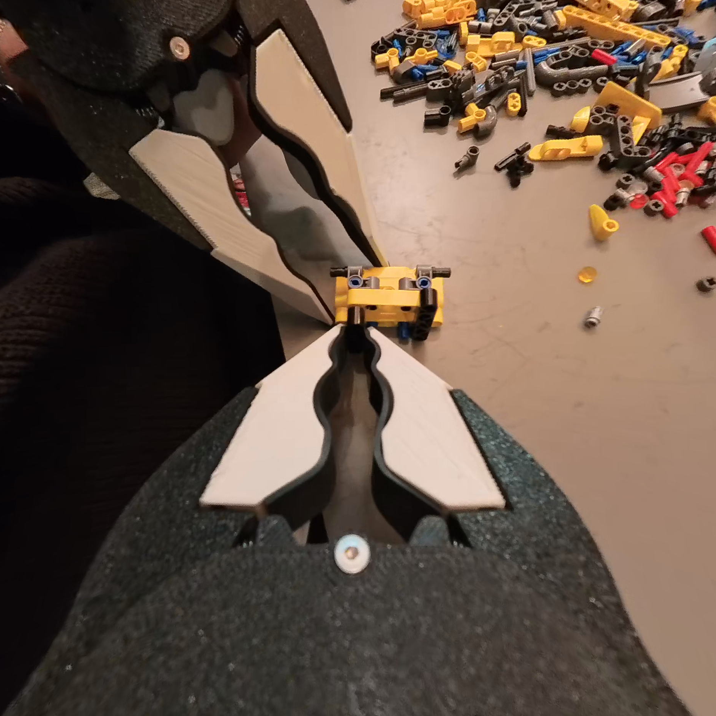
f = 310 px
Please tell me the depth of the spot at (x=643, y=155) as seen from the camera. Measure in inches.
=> 7 in
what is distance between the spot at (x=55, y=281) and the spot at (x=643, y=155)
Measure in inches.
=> 13 in
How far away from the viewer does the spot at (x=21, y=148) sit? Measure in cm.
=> 18 cm
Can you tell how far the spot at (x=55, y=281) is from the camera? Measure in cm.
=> 15 cm
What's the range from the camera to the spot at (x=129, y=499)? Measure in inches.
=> 6 in
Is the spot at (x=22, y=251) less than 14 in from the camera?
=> Yes
